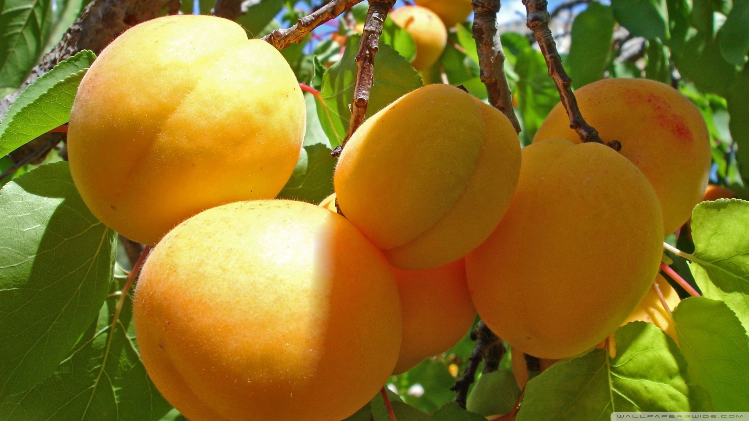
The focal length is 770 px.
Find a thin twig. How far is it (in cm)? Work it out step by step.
Position in the image: (474, 361)
Endpoints: (457, 403), (487, 327)
Apparent size = √((487 - 457)² + (403 - 327)²) = 82 px
True size ≈ 2.5 cm
Distance from the camera = focal length · true size / apparent size = 770 · 2.5 / 82 = 23.5 cm
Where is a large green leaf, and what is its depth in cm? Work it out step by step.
Position in the image: (613, 380)
Endpoints: (520, 407), (685, 363)
Apparent size = √((685 - 520)² + (407 - 363)²) = 171 px
True size ≈ 3.8 cm
Distance from the camera = focal length · true size / apparent size = 770 · 3.8 / 171 = 17.1 cm
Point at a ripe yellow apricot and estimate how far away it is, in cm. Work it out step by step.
Position in the image: (182, 123)
Endpoints: (74, 177), (292, 71)
Apparent size = √((292 - 74)² + (177 - 71)²) = 242 px
True size ≈ 4.8 cm
Distance from the camera = focal length · true size / apparent size = 770 · 4.8 / 242 = 15.3 cm
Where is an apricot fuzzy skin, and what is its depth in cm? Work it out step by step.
Position in the image: (268, 315)
Endpoints: (133, 308), (401, 320)
Apparent size = √((401 - 133)² + (320 - 308)²) = 268 px
True size ≈ 4.8 cm
Distance from the camera = focal length · true size / apparent size = 770 · 4.8 / 268 = 13.8 cm
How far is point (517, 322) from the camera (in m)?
0.157
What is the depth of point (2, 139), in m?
0.177
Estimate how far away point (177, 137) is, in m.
0.148
